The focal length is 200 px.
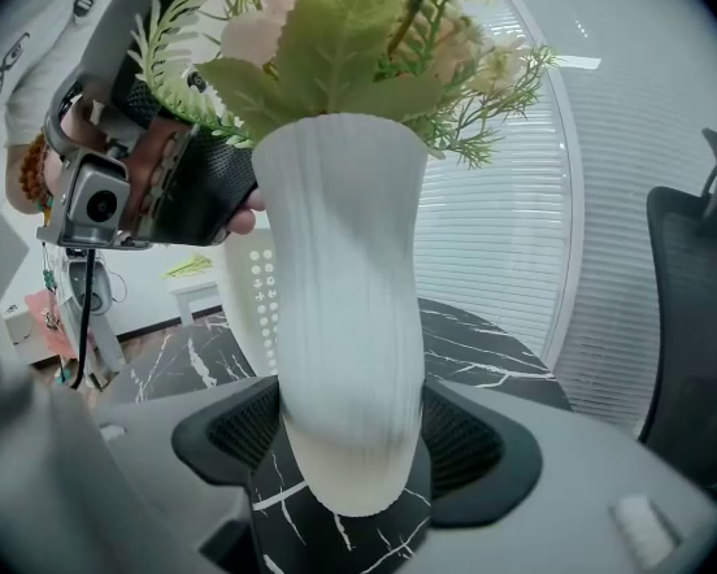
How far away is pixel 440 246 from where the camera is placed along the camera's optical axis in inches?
22.12

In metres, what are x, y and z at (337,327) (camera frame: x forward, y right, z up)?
(0.068, -0.008, -0.014)

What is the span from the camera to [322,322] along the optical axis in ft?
0.22

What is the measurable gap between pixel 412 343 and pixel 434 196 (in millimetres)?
586

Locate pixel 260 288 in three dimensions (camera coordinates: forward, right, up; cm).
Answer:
(21.6, -11.6, -0.2)

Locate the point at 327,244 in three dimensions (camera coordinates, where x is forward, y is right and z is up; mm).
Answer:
(67, -11, 15)

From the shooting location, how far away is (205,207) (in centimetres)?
10.1

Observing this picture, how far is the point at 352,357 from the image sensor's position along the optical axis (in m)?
0.07

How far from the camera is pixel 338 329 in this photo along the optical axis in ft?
0.22

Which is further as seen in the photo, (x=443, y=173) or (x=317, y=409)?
(x=443, y=173)

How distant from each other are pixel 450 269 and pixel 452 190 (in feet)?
0.76

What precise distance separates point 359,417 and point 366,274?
5.5cm

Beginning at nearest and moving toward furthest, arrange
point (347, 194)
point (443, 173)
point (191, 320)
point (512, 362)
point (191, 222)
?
1. point (347, 194)
2. point (191, 222)
3. point (512, 362)
4. point (443, 173)
5. point (191, 320)

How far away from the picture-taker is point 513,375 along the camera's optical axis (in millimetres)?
234

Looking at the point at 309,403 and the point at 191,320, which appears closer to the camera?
the point at 309,403

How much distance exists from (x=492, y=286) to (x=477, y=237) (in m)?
0.14

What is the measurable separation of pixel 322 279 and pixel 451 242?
565mm

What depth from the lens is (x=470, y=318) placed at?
42.7 centimetres

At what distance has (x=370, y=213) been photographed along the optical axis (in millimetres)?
67

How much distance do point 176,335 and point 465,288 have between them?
81.1 centimetres

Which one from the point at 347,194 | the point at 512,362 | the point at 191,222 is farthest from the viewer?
the point at 512,362

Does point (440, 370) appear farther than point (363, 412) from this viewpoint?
Yes

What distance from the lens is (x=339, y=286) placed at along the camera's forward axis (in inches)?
2.67
